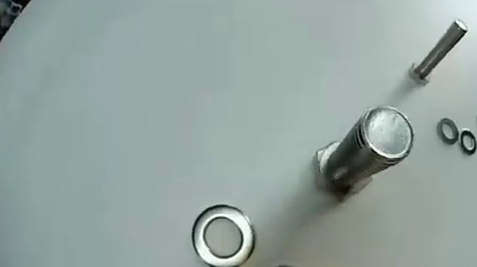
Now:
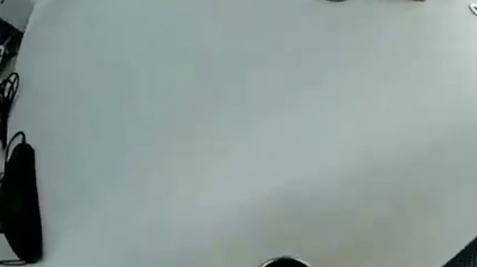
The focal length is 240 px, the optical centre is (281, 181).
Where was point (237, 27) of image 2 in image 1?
out of view
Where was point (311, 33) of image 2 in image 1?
out of view
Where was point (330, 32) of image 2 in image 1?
out of view
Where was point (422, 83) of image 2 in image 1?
out of view
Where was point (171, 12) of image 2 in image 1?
out of view
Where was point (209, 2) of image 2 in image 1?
out of view
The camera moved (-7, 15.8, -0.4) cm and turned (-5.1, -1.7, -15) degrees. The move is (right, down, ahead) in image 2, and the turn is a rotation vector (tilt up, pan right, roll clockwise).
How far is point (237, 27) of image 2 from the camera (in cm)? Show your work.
In image 1: out of view, so can't triangulate
Estimated depth ≈ 13.7 cm
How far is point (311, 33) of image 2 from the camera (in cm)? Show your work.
In image 1: out of view, so can't triangulate
Estimated depth ≈ 13.5 cm
